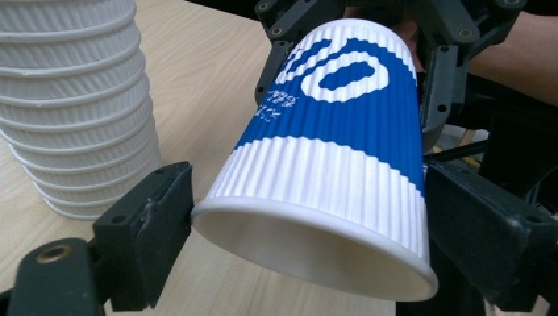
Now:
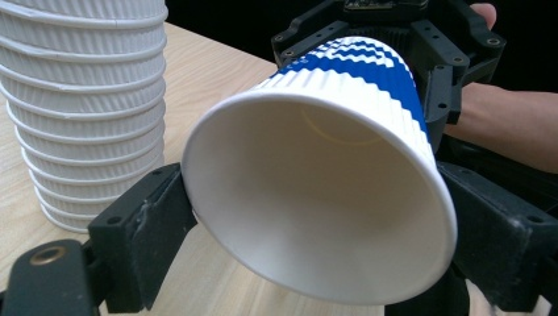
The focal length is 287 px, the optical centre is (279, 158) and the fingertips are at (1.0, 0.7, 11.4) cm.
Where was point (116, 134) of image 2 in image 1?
[98, 118]
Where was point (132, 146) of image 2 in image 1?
[118, 129]
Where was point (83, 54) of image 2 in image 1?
[38, 33]
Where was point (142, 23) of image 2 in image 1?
out of view
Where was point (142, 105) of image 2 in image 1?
[121, 84]
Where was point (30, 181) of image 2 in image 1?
[26, 173]
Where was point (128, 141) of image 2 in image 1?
[112, 124]
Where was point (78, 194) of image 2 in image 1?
[72, 182]
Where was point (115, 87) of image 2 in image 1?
[83, 67]
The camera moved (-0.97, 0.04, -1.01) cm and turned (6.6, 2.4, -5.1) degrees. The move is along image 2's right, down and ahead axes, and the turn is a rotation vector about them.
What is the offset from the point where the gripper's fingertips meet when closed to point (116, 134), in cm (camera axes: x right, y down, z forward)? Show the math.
Match in image 1: (98, 118)
Lens distortion: small
With the camera's turn undone = (98, 118) rotated by (-6.6, -2.4, 5.1) degrees = (86, 134)
Disparity in x = 86 - 116 = -30 px
Pixels from centre = 86 - 279 = -193 px
Depth = (focal length · move right - pixels from centre · move ahead) / disparity = (287 · (-0.97) - (-193) · (-1.01)) / (-30) = (-278.39 - 194.93) / (-30) = -473.32 / (-30) = 15.8 cm
Right of the camera = (x - centre x) · depth / focal length = (116 - 279) · 15.8 / 287 = -9.0 cm
Down from the camera = (y - centre y) · depth / focal length = (134 - 158) · 15.8 / 287 = -1.3 cm
Offset = (right, down, depth) - fingertips = (-9.0, -1.3, 15.8) - (1.0, 0.7, 11.4) = (-10.0, -2.0, 4.4) cm
Between the fingers? no
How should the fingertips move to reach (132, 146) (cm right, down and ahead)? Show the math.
Match in image 1: (118, 129)
Lens distortion: small
With the camera's turn undone = (118, 129) rotated by (-6.6, -2.4, 5.1) degrees = (105, 147)
Disparity in x = 105 - 132 = -27 px
Pixels from centre = 105 - 279 = -174 px
Depth = (focal length · move right - pixels from centre · move ahead) / disparity = (287 · (-0.97) - (-174) · (-1.01)) / (-27) = (-278.39 - 175.74) / (-27) = -454.13 / (-27) = 16.8 cm
Right of the camera = (x - centre x) · depth / focal length = (132 - 279) · 16.8 / 287 = -8.6 cm
Down from the camera = (y - centre y) · depth / focal length = (146 - 158) · 16.8 / 287 = -0.7 cm
Offset = (right, down, depth) - fingertips = (-8.6, -0.7, 16.8) - (1.0, 0.7, 11.4) = (-9.6, -1.4, 5.4) cm
Between the fingers? no
